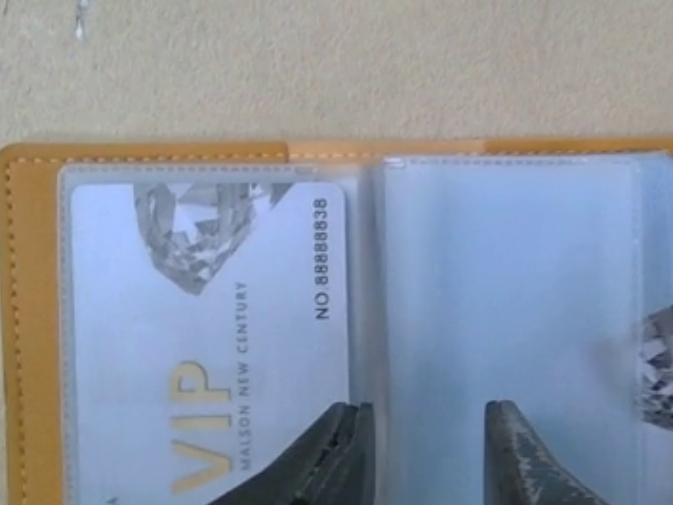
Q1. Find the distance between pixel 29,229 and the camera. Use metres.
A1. 0.18 m.

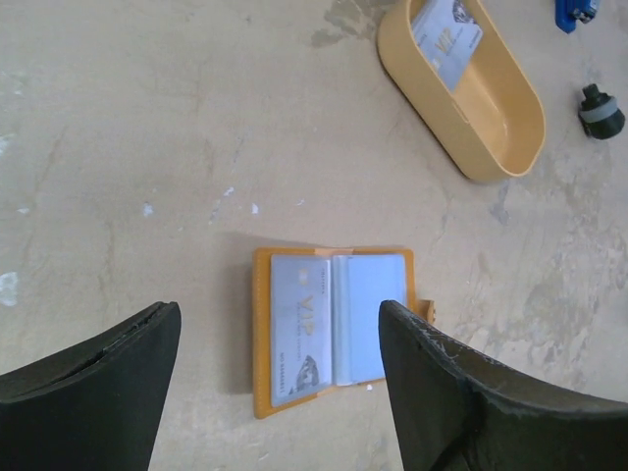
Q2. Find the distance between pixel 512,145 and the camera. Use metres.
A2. 0.43 m.

